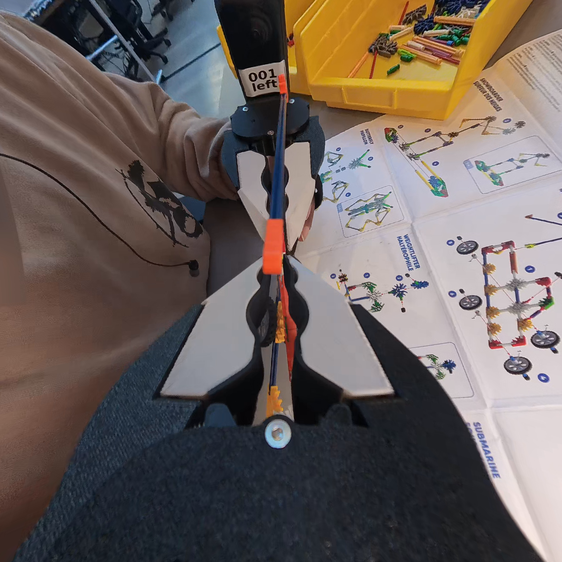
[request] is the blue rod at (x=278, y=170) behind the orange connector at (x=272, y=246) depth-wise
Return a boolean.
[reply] true
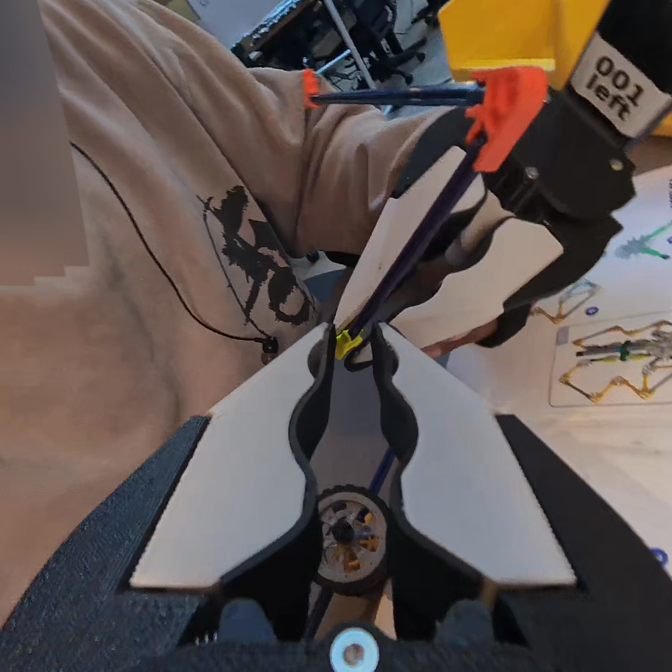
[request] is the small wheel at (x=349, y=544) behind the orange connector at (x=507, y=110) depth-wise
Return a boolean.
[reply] true
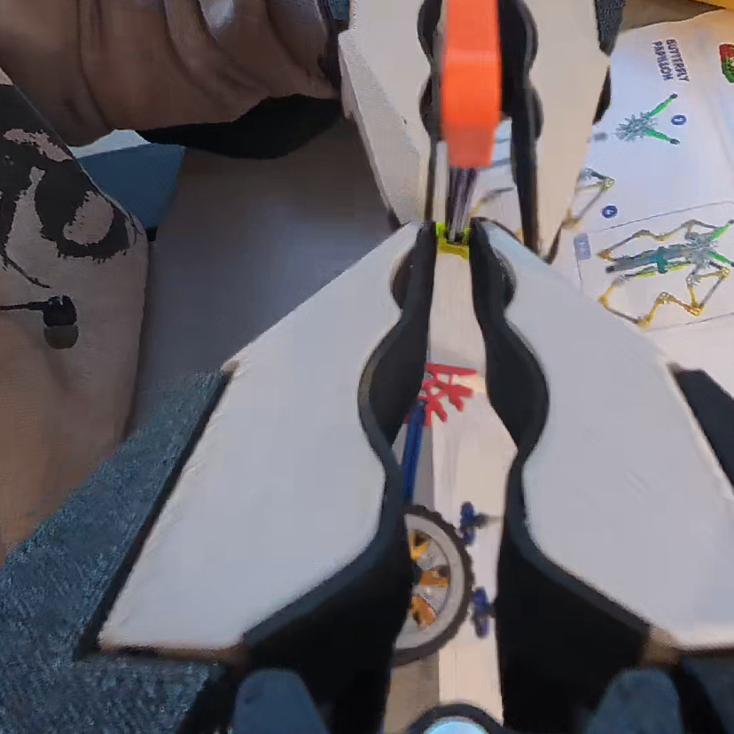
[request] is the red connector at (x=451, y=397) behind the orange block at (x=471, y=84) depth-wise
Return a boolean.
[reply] true
